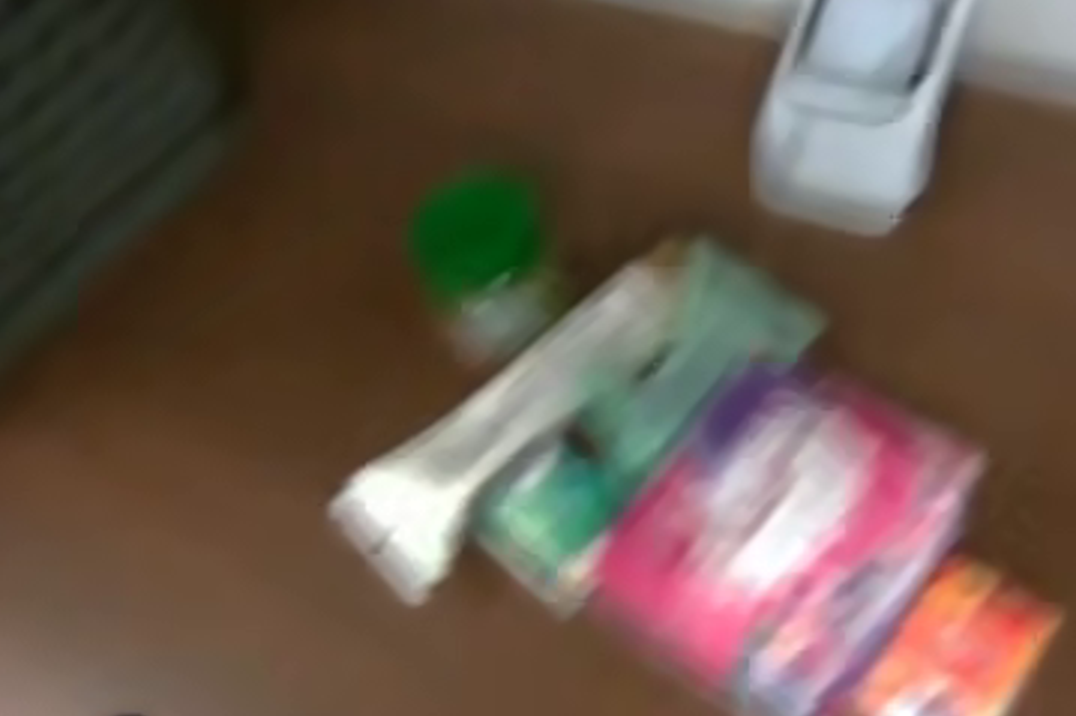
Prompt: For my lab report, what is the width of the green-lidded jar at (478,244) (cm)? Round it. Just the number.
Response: 7

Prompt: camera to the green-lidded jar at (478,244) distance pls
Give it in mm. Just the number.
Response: 498

